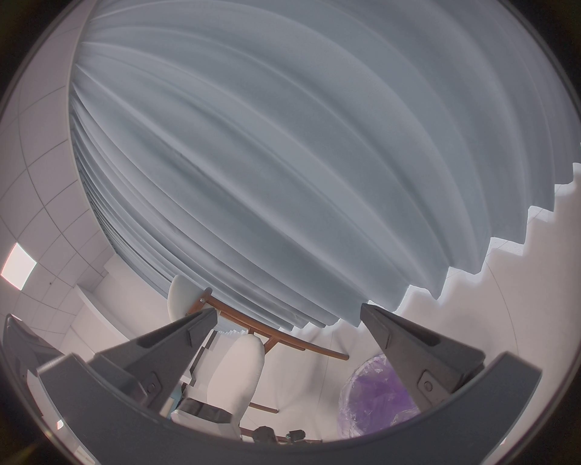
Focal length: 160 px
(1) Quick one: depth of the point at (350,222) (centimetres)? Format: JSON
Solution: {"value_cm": 46.7}
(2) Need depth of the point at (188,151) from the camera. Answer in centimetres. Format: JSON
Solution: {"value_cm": 35.5}
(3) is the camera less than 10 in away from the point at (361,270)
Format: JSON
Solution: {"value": false}
